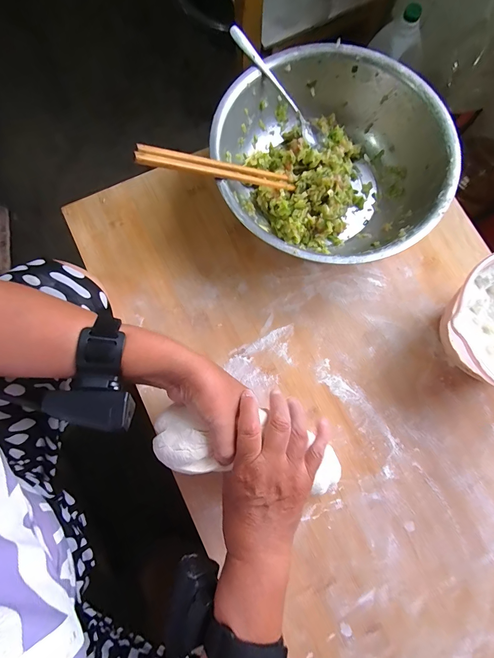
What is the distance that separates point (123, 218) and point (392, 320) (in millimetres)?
377

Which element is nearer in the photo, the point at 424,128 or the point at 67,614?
the point at 67,614

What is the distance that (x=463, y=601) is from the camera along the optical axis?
1.150 ft

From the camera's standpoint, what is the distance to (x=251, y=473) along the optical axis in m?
0.277

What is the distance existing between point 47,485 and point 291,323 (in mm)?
354

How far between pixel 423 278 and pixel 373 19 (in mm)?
761

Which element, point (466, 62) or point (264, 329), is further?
point (466, 62)

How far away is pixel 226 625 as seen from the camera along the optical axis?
9.78 inches

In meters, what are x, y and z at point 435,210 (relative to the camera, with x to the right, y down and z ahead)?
(0.206, -0.130, 0.349)

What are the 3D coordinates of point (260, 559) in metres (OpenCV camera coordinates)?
(0.011, 0.192, 0.265)

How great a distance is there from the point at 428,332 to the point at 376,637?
0.345 m

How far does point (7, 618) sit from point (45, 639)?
3.8cm

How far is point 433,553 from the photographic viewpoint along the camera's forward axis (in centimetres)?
35.8

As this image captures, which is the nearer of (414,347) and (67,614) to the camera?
(67,614)

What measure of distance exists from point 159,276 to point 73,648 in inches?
13.74

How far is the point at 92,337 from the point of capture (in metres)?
0.265

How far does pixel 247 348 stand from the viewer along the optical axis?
0.400 meters

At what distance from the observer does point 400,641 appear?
34.3 centimetres

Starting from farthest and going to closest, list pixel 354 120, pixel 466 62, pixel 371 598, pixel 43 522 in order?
pixel 466 62 → pixel 354 120 → pixel 371 598 → pixel 43 522

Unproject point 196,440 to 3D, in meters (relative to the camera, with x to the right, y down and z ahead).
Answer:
(-0.046, 0.102, 0.289)

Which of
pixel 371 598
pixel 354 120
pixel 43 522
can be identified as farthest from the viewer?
pixel 354 120

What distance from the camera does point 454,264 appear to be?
1.392 ft

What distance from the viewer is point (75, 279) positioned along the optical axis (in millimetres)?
330
